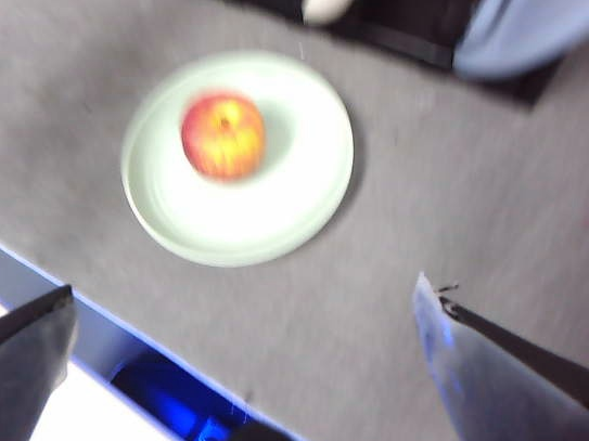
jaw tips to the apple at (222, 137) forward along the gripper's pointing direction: 254 millimeters
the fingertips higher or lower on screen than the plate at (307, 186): lower
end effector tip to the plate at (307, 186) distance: 287 millimeters
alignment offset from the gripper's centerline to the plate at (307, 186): right: 49 millimeters; down: 63 millimeters
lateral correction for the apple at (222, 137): left
